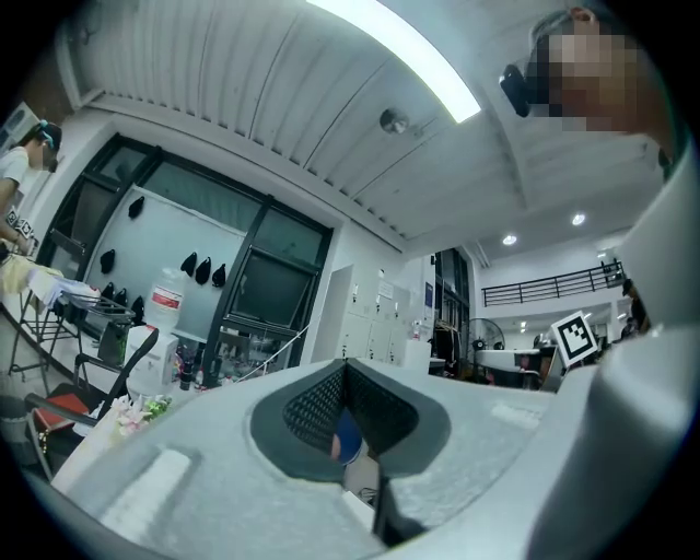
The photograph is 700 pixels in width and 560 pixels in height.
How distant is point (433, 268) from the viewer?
334.2 centimetres

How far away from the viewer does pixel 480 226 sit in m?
1.761

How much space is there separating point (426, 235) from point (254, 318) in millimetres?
2702

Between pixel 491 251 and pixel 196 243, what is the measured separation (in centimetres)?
867.9

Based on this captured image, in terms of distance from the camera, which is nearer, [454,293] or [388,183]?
[388,183]

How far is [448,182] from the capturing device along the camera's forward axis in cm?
151.8

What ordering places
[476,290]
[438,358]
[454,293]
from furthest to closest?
[476,290]
[454,293]
[438,358]

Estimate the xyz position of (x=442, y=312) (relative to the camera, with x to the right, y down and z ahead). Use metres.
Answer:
(2.498, 0.900, 3.902)

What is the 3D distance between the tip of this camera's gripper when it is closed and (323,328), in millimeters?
1518

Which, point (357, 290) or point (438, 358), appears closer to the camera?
point (357, 290)

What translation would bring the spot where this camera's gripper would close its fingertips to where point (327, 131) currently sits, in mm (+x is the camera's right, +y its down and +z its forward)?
(-188, -1471, 1182)

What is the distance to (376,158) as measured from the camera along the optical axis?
1.491 metres

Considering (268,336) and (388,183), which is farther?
(388,183)

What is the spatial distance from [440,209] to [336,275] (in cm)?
161.5

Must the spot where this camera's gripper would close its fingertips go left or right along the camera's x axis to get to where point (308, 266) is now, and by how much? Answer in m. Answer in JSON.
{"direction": "left", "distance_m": 0.466}

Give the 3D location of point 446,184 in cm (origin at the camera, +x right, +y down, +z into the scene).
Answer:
(113.6, -105.8, 155.7)

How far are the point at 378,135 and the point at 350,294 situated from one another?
151.8 centimetres

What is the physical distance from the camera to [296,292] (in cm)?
202.6

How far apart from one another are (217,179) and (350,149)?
1624 millimetres

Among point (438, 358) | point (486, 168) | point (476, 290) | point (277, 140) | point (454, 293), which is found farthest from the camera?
point (476, 290)

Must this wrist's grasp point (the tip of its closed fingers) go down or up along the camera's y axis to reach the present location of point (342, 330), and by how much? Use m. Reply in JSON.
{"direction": "down", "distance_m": 0.384}

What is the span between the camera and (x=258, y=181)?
1.626 metres

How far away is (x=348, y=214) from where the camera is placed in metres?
2.099

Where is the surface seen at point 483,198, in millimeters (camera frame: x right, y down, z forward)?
(1659, -957, 1541)

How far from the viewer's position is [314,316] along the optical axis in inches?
71.22

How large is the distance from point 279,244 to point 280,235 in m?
0.121

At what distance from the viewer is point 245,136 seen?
134.2 centimetres
